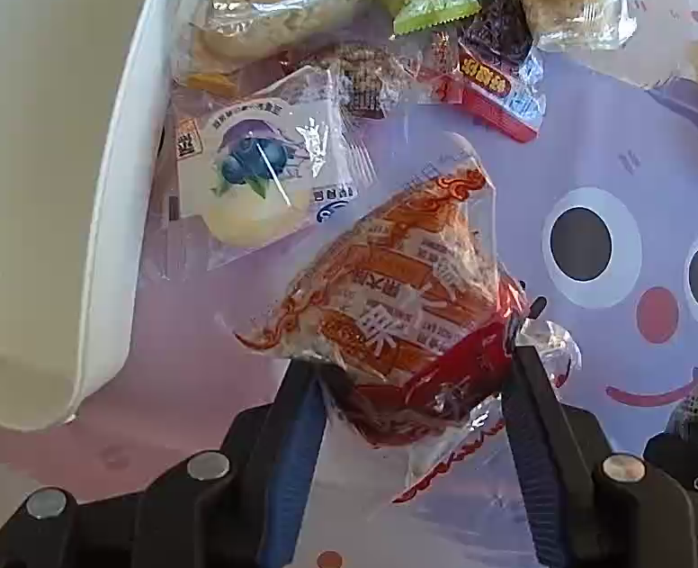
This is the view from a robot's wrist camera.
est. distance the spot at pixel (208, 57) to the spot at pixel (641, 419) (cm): 29.8
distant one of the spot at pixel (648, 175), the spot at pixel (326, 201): spot at pixel (648, 175)
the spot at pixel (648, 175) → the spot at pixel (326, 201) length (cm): 20.5
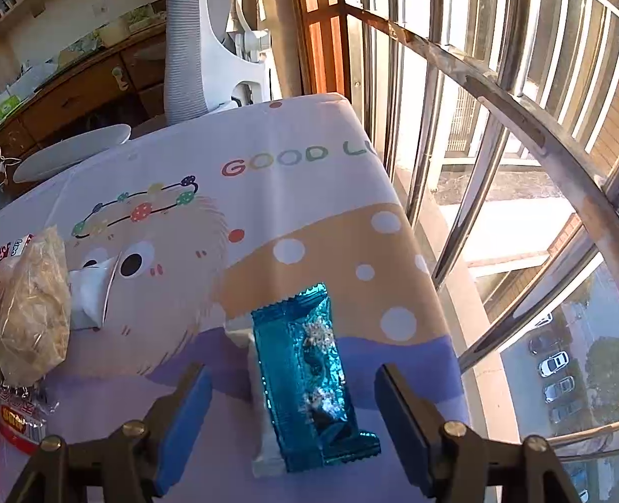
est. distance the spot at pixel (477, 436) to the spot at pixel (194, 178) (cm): 23.9
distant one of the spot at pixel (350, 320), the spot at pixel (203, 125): spot at pixel (203, 125)
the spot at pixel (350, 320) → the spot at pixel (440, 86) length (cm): 27.4
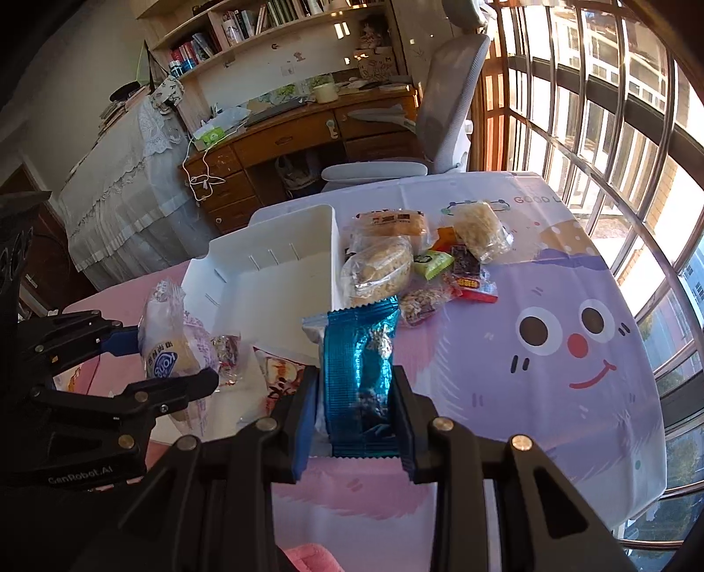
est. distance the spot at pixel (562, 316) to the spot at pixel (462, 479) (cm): 32.2
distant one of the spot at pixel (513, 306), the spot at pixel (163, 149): spot at pixel (163, 149)
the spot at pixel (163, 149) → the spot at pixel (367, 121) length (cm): 106.5
